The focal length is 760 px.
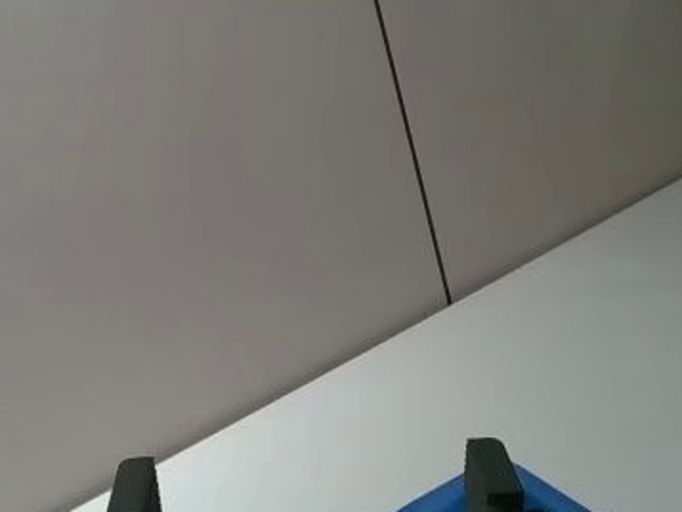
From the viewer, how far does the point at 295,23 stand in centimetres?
54.2

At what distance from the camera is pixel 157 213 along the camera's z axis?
1.686 feet

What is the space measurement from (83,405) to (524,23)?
1.552 feet

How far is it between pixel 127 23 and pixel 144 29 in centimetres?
1.2

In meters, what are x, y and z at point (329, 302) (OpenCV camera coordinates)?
(-0.010, 0.037, 0.604)

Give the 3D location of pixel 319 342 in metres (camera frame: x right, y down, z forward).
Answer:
(-0.018, 0.069, 0.607)

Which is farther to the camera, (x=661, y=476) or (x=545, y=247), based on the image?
(x=545, y=247)

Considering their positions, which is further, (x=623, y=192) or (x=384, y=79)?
(x=623, y=192)

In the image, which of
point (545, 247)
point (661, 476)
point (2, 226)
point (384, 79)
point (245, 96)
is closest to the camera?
point (661, 476)

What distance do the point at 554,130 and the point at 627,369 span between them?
0.26 meters

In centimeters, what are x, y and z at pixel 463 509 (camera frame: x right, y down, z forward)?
(5.3, 11.1, 34.1)

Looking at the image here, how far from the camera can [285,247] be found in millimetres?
573

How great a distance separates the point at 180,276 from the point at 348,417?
0.511ft

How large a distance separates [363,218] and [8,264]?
0.27 metres

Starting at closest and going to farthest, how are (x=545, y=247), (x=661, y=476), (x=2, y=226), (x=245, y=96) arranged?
(x=661, y=476) < (x=2, y=226) < (x=245, y=96) < (x=545, y=247)

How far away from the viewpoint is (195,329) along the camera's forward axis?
54.7cm

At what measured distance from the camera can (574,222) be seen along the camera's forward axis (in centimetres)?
73.3

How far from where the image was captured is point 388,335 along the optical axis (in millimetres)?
642

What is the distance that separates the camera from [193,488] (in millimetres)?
504

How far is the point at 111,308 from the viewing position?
0.51 metres

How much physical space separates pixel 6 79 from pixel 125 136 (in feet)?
0.27

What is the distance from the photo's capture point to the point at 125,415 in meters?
0.53

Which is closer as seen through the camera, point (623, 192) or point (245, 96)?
point (245, 96)
